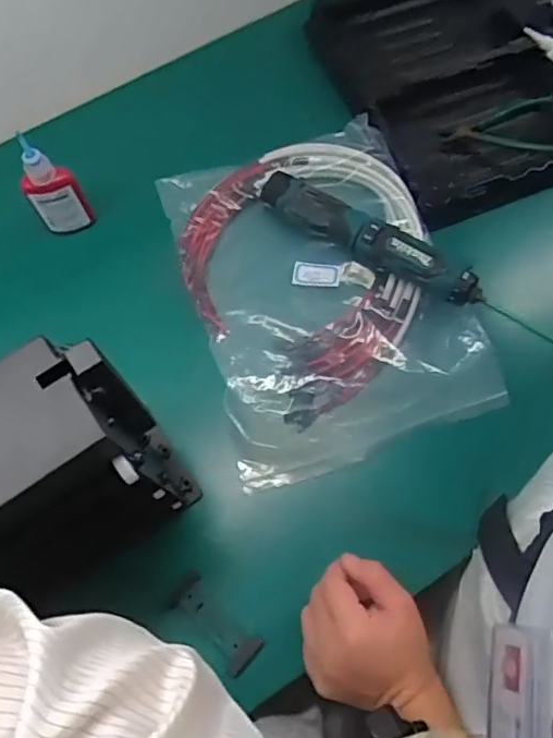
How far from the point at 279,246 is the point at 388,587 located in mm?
392

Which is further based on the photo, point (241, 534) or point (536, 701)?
point (241, 534)

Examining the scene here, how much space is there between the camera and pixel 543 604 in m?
0.39

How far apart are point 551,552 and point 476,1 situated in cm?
72.7

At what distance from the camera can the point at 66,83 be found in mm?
1564

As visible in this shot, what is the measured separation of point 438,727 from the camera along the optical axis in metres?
0.51

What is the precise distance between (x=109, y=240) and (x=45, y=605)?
0.53 meters

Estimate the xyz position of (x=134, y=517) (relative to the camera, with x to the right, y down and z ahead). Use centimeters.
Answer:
(-13.1, 13.6, 58.2)

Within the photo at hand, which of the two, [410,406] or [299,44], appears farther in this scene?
[299,44]

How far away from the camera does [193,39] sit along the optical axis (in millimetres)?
1336

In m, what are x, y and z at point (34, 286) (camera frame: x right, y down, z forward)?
(-0.358, -0.122, 0.920)

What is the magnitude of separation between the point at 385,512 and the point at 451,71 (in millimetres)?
538

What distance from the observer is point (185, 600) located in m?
0.58

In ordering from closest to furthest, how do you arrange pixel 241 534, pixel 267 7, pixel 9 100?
pixel 241 534 → pixel 267 7 → pixel 9 100

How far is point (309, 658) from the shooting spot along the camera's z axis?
0.54 meters

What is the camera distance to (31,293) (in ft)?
3.04

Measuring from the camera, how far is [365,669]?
52.6 cm

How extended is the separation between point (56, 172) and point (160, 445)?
0.30 metres

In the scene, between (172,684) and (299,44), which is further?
(299,44)

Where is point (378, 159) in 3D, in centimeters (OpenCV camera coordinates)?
(11.7, -24.1, 70.7)

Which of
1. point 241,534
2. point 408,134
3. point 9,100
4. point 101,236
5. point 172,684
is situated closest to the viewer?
point 172,684

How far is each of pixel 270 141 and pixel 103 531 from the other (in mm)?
516

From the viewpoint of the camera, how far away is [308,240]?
705mm
